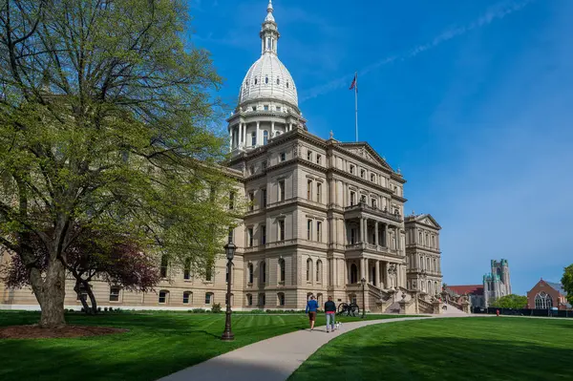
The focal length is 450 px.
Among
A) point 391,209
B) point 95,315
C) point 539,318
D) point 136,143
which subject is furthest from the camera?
point 391,209

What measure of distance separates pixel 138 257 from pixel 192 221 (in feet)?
35.3

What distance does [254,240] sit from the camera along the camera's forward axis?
61.5 meters

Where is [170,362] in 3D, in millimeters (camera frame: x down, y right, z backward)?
(4828, -3259, -12555)

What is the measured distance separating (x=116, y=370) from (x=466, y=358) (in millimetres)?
10911

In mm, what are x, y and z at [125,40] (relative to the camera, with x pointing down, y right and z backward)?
(-6729, -7222, -20062)

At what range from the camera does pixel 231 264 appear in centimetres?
2022

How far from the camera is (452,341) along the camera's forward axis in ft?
66.7

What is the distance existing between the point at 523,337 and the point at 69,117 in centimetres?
2530

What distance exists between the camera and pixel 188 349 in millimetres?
15023

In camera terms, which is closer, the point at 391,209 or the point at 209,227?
the point at 209,227

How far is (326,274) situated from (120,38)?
43141 mm

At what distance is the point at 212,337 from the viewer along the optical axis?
62.1 feet

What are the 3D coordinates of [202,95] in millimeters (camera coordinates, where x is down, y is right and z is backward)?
(-4752, -4200, -22469)

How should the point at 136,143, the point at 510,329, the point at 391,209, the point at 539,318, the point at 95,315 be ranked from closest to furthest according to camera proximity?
1. the point at 136,143
2. the point at 510,329
3. the point at 95,315
4. the point at 539,318
5. the point at 391,209

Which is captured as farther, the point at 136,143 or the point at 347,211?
the point at 347,211

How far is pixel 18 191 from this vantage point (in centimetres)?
1942

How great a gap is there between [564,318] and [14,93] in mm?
64829

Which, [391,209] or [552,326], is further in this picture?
[391,209]

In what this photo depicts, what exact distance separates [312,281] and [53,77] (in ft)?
135

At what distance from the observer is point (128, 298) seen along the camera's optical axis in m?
50.7

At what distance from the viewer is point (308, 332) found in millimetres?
22656

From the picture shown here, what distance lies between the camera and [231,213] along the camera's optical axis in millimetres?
24016
